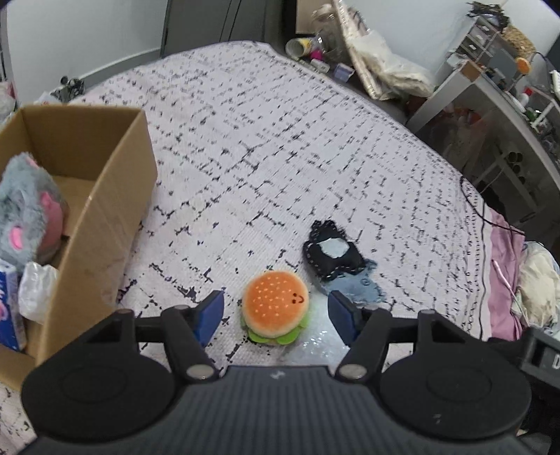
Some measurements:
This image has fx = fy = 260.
Determine whether the burger plush is narrower than 10 cm. -> Yes
How far is the burger plush at (275, 305) away from the cardboard box at (96, 151)? -> That's roughly 20.6 cm.
Please tell me the depth of the burger plush as seen from the camera. -> It's 18.0 cm away.
depth of the cardboard box at (96, 151) -> The camera is 18.7 cm from the cardboard box at (96, 151).
